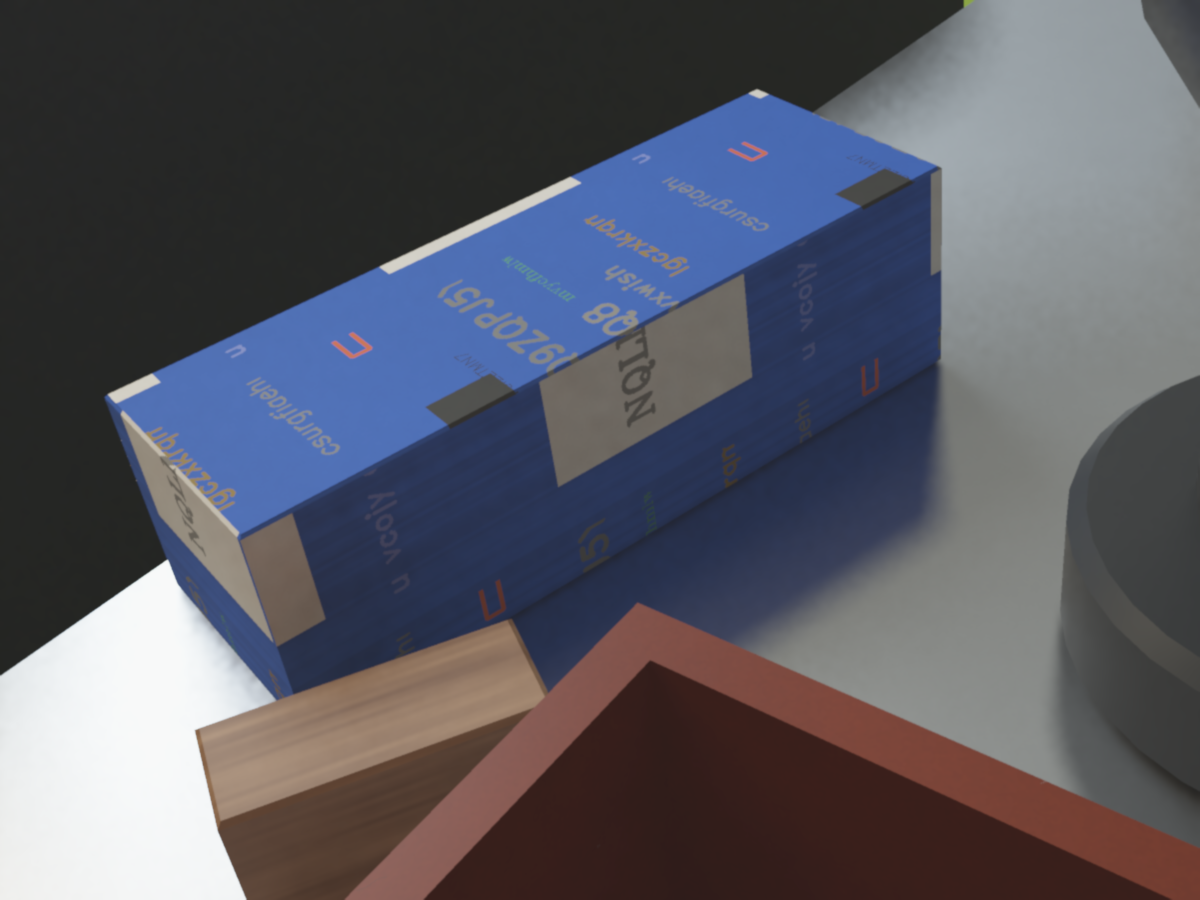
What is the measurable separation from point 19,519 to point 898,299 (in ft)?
1.183

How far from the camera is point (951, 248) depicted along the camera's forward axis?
0.505 m

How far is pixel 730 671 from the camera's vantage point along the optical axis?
0.206 metres

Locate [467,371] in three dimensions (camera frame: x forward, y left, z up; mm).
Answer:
(373, 31, 18)

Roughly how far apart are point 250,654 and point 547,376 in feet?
0.322

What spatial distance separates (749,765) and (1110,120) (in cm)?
41.2

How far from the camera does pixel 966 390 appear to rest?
447 millimetres

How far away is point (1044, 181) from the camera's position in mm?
530

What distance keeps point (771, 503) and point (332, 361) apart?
11.9cm

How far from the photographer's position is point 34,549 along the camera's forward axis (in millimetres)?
627

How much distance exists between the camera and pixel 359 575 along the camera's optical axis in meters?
0.360

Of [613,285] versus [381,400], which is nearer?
[381,400]

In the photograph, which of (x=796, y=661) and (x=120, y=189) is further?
(x=120, y=189)

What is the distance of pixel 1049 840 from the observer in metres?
0.180

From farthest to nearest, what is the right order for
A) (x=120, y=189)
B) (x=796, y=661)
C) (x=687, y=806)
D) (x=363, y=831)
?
(x=120, y=189)
(x=796, y=661)
(x=363, y=831)
(x=687, y=806)

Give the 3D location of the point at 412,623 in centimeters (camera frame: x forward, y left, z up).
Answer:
(37.7, 4.4, -4.1)

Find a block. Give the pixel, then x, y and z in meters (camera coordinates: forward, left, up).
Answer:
(359, 761), at (0.317, 0.047, -0.061)

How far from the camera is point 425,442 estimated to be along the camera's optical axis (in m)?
0.354
